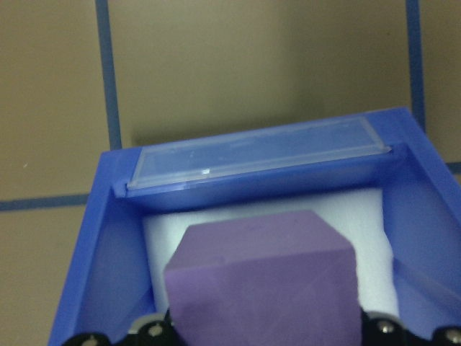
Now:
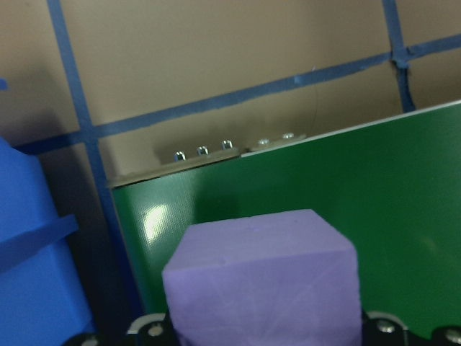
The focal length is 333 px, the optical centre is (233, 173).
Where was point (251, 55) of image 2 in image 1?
out of view
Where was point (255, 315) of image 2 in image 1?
moved
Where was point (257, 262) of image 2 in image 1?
moved
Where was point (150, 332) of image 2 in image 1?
on the gripper
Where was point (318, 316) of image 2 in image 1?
moved
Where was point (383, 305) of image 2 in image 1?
on the gripper
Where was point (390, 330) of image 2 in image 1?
on the gripper
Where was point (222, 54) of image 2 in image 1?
out of view
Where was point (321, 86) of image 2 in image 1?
out of view
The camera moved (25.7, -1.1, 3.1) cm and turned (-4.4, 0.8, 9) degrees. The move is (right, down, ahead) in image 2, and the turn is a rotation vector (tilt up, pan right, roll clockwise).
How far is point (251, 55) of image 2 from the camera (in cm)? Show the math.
In image 1: out of view, so can't triangulate
Estimated depth ≈ 24.7 cm
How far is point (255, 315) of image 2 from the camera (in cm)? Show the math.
In image 1: it moved, so can't triangulate
Estimated depth ≈ 12.1 cm
